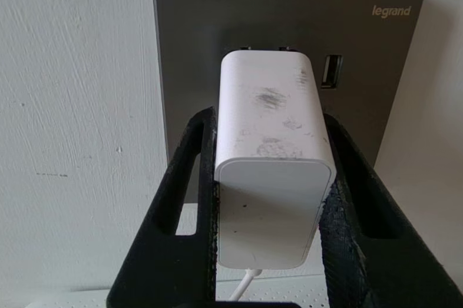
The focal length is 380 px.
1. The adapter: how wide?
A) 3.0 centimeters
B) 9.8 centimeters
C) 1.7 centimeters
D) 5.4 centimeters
A)
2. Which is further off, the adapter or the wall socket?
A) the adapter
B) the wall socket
B)
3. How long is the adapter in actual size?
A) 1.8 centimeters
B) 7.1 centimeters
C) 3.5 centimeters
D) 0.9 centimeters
B)
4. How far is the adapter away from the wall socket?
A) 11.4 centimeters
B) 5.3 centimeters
B)
